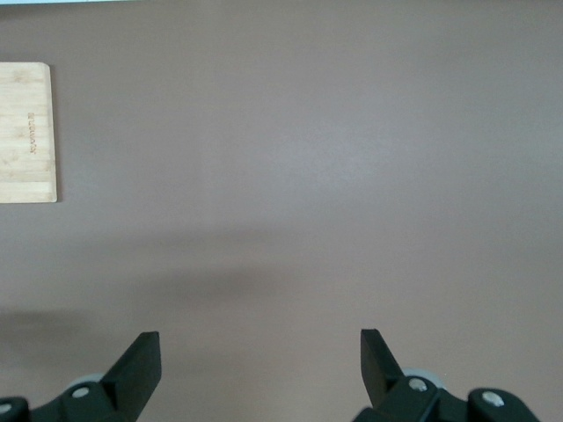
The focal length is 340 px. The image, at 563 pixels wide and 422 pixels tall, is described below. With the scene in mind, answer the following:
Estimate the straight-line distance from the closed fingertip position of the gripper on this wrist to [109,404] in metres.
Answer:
0.075

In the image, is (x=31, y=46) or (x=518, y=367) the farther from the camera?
(x=518, y=367)

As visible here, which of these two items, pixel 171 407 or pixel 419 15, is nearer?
pixel 419 15

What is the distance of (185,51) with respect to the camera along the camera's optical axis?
0.594m

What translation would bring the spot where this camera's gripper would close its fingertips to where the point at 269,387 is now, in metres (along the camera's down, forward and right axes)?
(0.267, 0.468, -0.016)

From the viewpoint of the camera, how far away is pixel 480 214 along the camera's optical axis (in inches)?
24.24

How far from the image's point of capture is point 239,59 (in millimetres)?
595

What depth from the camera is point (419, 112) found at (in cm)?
60.4

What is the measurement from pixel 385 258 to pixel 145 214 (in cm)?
44.1

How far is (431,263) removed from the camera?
0.620m

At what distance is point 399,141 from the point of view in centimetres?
60.7

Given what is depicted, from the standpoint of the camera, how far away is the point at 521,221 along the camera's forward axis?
2.024ft

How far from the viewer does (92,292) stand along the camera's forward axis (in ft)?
2.025

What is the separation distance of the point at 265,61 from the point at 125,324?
1.766 ft

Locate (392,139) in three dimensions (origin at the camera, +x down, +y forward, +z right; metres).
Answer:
(-0.130, 0.606, 0.195)

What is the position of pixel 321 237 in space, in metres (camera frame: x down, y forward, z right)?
(0.046, 0.616, 0.068)

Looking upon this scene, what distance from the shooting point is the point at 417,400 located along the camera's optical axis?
0.097m

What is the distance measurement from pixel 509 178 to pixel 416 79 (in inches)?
9.70

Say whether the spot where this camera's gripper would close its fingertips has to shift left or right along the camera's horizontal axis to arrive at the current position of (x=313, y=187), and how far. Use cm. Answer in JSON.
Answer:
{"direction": "right", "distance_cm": 6.4}

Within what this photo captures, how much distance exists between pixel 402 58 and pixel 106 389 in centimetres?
64.7

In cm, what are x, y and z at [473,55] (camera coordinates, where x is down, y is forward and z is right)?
(-27.8, 59.9, 33.7)

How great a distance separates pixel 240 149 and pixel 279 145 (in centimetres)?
6.9

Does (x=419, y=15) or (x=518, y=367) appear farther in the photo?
(x=518, y=367)

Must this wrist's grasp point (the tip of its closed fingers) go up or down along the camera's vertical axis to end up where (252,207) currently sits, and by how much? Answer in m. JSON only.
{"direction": "up", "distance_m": 0.068}

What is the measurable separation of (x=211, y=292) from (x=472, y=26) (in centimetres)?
66.5
